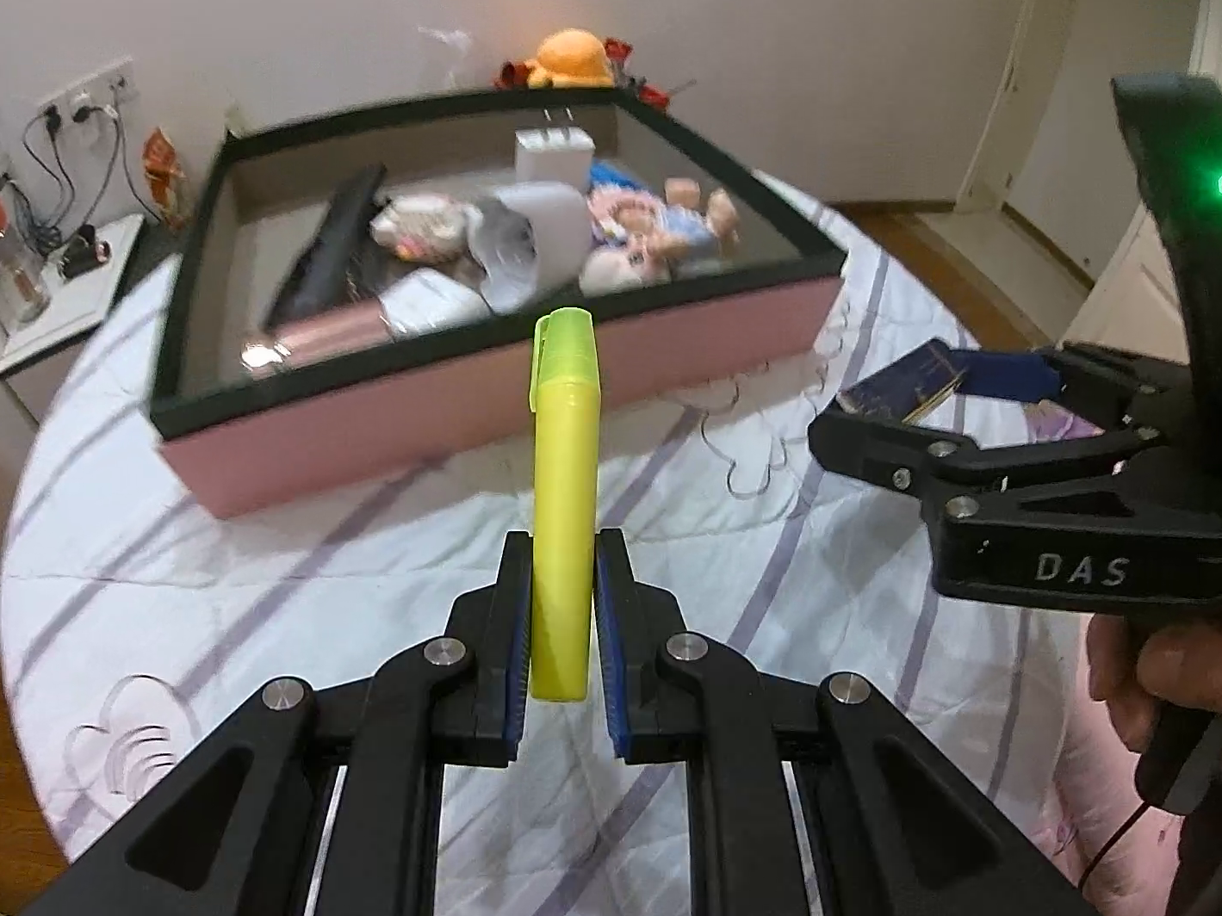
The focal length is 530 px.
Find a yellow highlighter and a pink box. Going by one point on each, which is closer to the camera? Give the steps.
Yellow highlighter: at (564, 499), depth ≈ 11.0 cm
Pink box: at (485, 413), depth ≈ 18.3 cm
Depths: 11.0 < 18.3
Closer to the camera: yellow highlighter
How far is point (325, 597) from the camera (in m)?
0.153
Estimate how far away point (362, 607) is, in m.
0.153
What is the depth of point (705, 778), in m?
0.051
